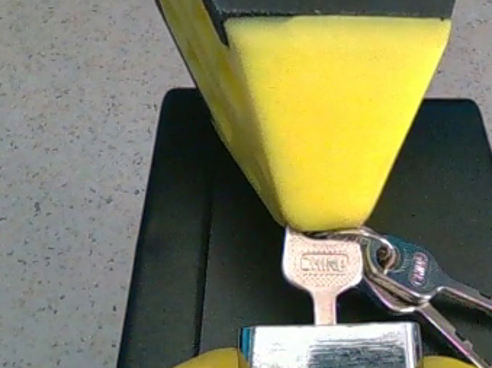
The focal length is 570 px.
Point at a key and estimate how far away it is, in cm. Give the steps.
Location: (322, 267)
Edge pixels: (283, 272), (356, 286)
Span in the image = √((356 - 283)² + (286 - 272)²) = 74 px
Physical span ≈ 1.3 cm
Distance from the camera = focal length · physical span / span in the image = 570 · 1.3 / 74 = 10.0 cm
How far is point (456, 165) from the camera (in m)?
0.136
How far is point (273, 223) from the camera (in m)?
0.119
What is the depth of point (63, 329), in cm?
29.9
